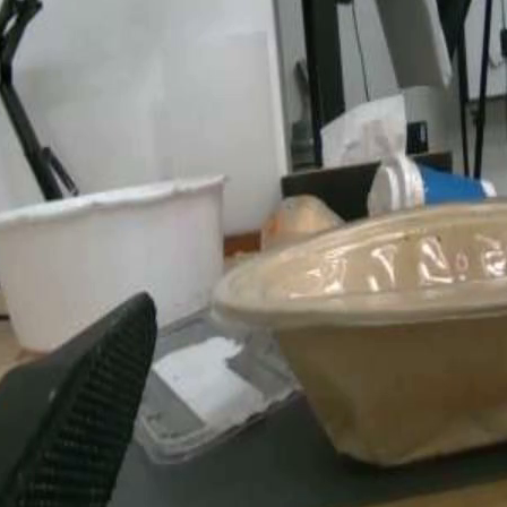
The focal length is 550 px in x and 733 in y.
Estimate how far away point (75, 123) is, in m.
0.791
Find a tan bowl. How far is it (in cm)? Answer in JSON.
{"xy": [447, 327], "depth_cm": 19.7}
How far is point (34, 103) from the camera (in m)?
0.782
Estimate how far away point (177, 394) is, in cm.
33.5
